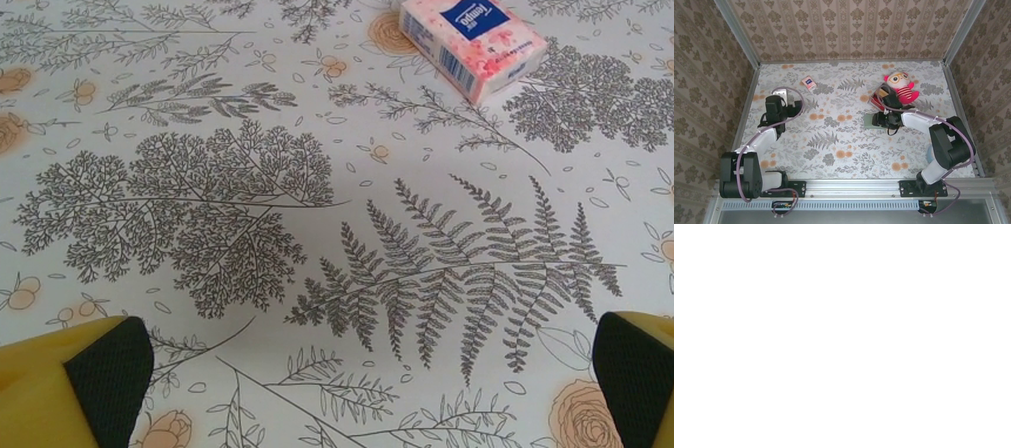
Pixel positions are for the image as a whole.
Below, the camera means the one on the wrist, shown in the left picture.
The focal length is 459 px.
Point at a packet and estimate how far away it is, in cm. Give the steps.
Location: (475, 38)
Edge pixels: (437, 68), (500, 4)
Size in pixels = sqrt((500 - 437)^2 + (68 - 4)^2) = 90 px
Real size ≈ 5.3 cm
Distance = focal length * real size / size in pixels = 459 * 5.3 / 90 = 27.0 cm
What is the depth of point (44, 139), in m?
0.248
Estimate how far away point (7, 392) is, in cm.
6.3
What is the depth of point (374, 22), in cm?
30.2
